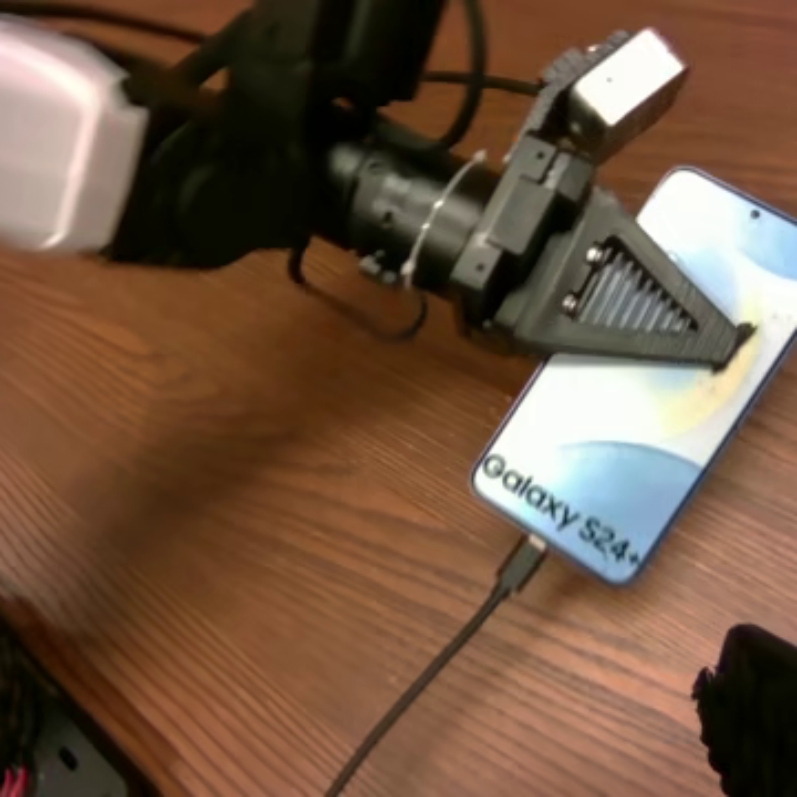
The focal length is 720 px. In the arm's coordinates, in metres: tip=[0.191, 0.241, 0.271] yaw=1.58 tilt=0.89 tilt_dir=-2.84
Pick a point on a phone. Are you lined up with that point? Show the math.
Phone: pixel (614, 432)
Going straight down, the gripper lands at: (569, 696)
Offset right in the image ~ 0.035 m
Offset up in the image ~ 0.094 m
Image right, in the arm's axes = (cos(yaw), sin(yaw)) = (cos(1.58), sin(1.58)) = (-0.009, 1.000)
Image up, in the arm's axes = (-sin(yaw), cos(yaw)) = (-1.000, -0.009)
Move = offset right * image right + offset up * image up = 0.035 * (-0.009, 1.000) + 0.094 * (-1.000, -0.009) = (-0.094, 0.034) m
Goal = tip + move = (0.191, 0.241) + (-0.094, 0.034) = (0.097, 0.275) m
Length of the move = sqrt((-0.094)**2 + 0.034**2) = 0.100 m
Lined up (within 0.02 m)? 0.100 >= 0.02, so no
